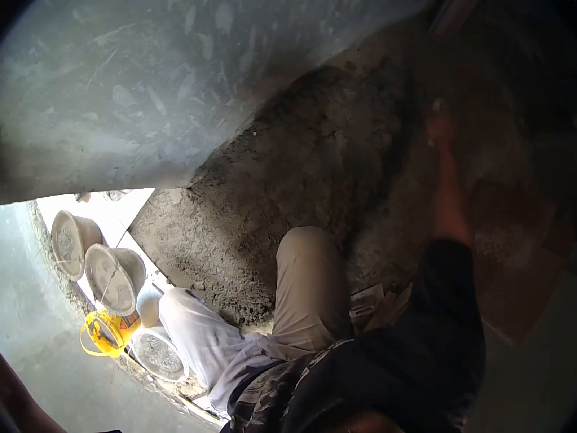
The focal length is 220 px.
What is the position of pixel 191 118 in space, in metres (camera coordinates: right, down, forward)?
(-0.175, -0.180, 0.348)

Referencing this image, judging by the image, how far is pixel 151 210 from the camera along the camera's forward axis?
66.0cm

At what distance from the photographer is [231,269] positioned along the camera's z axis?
0.684 metres

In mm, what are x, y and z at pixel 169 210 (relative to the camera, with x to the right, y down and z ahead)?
(-393, -24, 657)

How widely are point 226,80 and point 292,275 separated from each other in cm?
38.7

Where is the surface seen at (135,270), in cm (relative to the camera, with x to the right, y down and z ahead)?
(-51.8, 17.7, 60.2)

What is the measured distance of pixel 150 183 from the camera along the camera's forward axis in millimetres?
402

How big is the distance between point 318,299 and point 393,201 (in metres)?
0.470

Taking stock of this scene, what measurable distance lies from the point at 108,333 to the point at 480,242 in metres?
1.431

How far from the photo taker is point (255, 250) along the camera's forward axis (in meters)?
0.674

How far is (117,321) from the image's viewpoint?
55.8 cm

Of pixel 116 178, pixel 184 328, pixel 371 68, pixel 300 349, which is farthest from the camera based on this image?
pixel 371 68

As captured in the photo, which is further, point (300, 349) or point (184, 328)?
point (184, 328)

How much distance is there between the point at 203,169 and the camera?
611mm

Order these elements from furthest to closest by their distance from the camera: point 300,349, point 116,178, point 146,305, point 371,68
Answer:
point 146,305 > point 371,68 > point 300,349 > point 116,178

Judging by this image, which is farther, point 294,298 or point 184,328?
point 184,328

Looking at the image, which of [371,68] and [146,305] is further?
[146,305]

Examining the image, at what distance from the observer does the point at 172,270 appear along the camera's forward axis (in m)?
0.690

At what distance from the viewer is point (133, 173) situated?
319 mm

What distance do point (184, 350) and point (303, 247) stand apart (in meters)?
0.410

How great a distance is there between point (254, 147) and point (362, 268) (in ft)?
1.762

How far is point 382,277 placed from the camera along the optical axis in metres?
0.727

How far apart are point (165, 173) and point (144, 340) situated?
635 millimetres
